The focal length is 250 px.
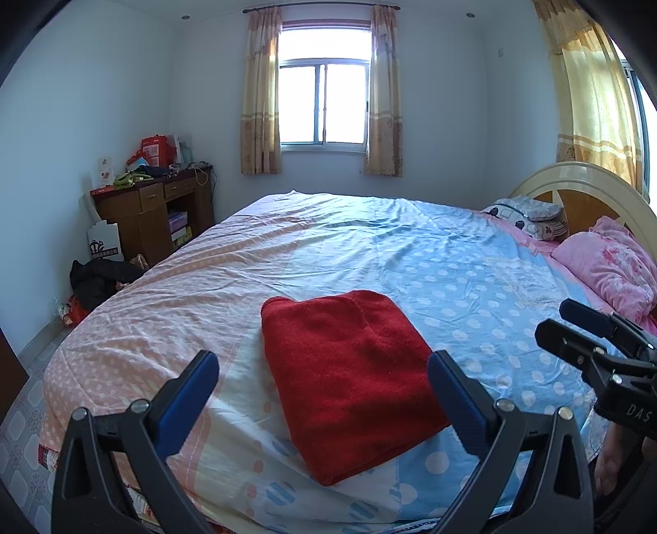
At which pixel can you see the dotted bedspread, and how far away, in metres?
[410, 255], 0.690 metres

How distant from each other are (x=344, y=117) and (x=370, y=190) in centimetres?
78.5

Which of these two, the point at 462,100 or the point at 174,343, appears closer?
the point at 174,343

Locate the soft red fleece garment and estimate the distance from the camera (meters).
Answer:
(349,377), 0.259 meters

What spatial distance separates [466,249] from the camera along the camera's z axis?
29.39 inches

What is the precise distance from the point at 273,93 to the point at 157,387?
8.044 feet

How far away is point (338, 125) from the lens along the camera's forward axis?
2.092 m

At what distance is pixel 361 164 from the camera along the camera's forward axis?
2.181 metres

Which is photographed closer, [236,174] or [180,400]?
[180,400]

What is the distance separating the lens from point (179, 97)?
1889 mm

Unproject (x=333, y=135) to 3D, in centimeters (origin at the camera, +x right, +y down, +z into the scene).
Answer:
(12.3, -140.3, 214.3)

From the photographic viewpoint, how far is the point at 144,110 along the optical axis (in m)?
1.575

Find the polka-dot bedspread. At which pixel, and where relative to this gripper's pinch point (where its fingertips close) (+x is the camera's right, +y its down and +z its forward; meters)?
(451, 263), offset (0.376, -0.085, 0.522)

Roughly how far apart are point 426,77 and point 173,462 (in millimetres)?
2862

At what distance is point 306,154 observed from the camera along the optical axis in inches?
86.41

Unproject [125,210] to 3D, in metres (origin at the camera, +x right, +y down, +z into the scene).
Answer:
(-1.403, -0.505, 1.348)

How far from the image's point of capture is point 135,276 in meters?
1.375

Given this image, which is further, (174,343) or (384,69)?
(384,69)

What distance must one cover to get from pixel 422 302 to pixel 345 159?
6.816 ft

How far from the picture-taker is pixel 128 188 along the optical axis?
1273 mm
